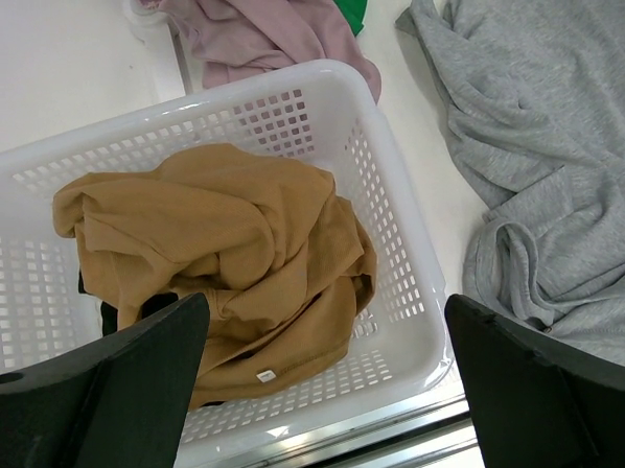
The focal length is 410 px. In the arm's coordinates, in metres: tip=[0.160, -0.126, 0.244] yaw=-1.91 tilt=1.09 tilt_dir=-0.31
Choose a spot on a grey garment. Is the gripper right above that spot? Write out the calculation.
Grey garment: pixel (554, 86)
Spot straight below the gripper: (342, 328)
Gap right in the image ≈ 0.219 m
Gap up in the image ≈ 0.255 m
Image right, in the arm's axes = (cos(yaw), sin(yaw)) = (cos(-1.91), sin(-1.91)) = (-0.333, -0.943)
Image up, in the arm's axes = (-sin(yaw), cos(yaw)) = (0.943, -0.333)
Move = gap right × image right + gap up × image up = 0.219 × (-0.333, -0.943) + 0.255 × (0.943, -0.333) = (0.168, -0.291) m
New position = tip + move = (0.160, -0.126) + (0.168, -0.291) = (0.328, -0.417) m
Length of the move = √(0.168² + (-0.291)²) = 0.336 m
Lined up (within 0.02 m)? 0.336 ≥ 0.02, so no
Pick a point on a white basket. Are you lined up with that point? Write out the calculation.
White basket: pixel (311, 112)
Spot straight below the gripper: (342, 328)
Gap right in the image ≈ -0.028 m
Gap up in the image ≈ 0.185 m
Image right, in the arm's axes = (cos(yaw), sin(yaw)) = (cos(-1.91), sin(-1.91)) = (-0.333, -0.943)
Image up, in the arm's axes = (-sin(yaw), cos(yaw)) = (0.943, -0.333)
Move = gap right × image right + gap up × image up = -0.028 × (-0.333, -0.943) + 0.185 × (0.943, -0.333) = (0.184, -0.035) m
New position = tip + move = (0.160, -0.126) + (0.184, -0.035) = (0.344, -0.161) m
Length of the move = √(0.184² + (-0.035)²) = 0.187 m
Lined up (within 0.02 m)? 0.187 ≥ 0.02, so no
